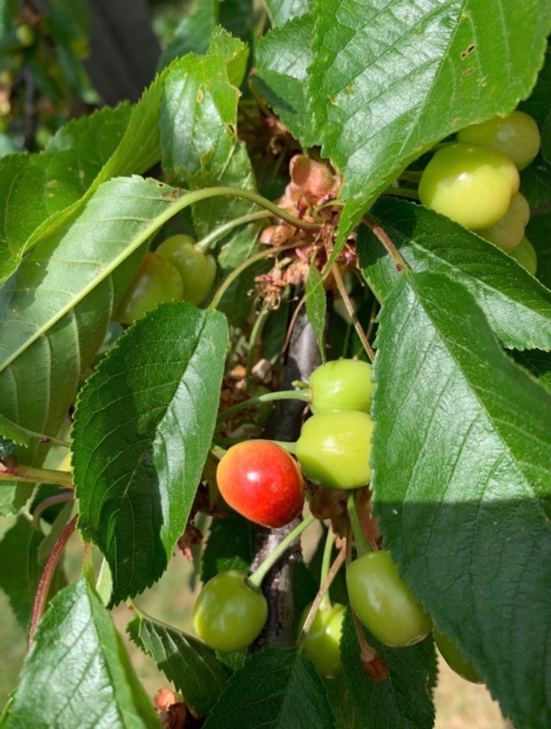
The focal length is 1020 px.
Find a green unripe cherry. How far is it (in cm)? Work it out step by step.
Location: (469, 184)
Edge pixels: (420, 179), (517, 190)
Apparent size = sqrt((517 - 420)**2 + (190 - 179)**2) = 98 px
True size ~ 1.9 cm
Depth = focal length * true size / apparent size = 1020 * 1.9 / 98 = 19.8 cm
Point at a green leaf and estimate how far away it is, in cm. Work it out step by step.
Location: (147, 439)
Edge pixels: (111, 599), (179, 302)
Apparent size = sqrt((179 - 111)**2 + (599 - 302)**2) = 305 px
True size ~ 6.0 cm
Depth = focal length * true size / apparent size = 1020 * 6.0 / 305 = 20.1 cm
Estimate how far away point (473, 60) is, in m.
0.18
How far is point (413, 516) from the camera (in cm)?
18.3
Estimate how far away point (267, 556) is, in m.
0.23
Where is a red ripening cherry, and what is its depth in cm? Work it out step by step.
Location: (261, 482)
Edge pixels: (228, 451), (296, 516)
Apparent size = sqrt((296 - 228)**2 + (516 - 451)**2) = 94 px
True size ~ 1.8 cm
Depth = focal length * true size / apparent size = 1020 * 1.8 / 94 = 19.5 cm
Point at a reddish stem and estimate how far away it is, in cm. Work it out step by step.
Location: (47, 578)
Edge pixels: (28, 648), (76, 515)
Apparent size = sqrt((76 - 28)**2 + (648 - 515)**2) = 141 px
True size ~ 2.9 cm
Depth = focal length * true size / apparent size = 1020 * 2.9 / 141 = 21.0 cm
